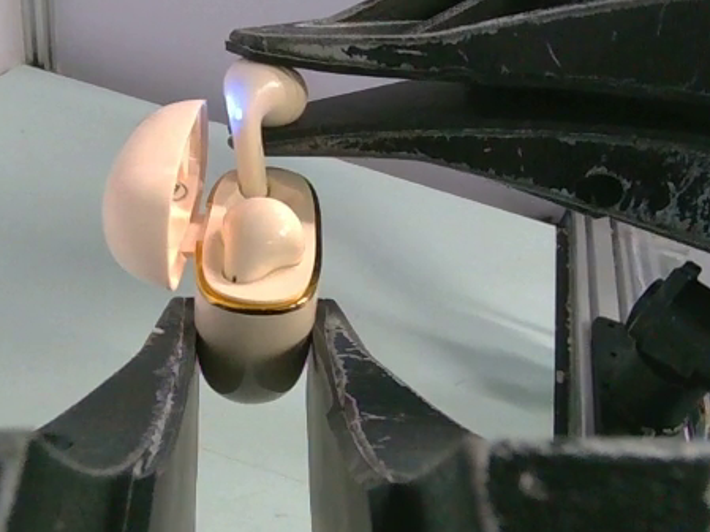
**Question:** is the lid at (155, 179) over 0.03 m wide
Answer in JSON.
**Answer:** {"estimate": false}

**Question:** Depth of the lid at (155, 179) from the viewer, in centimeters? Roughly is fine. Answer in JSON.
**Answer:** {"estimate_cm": 11}

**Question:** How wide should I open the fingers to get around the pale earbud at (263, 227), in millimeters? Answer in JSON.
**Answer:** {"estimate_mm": 15}

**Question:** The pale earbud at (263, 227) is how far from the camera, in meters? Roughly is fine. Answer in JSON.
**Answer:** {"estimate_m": 0.12}

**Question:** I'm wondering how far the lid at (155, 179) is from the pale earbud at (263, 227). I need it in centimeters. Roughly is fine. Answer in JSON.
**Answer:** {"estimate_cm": 2}

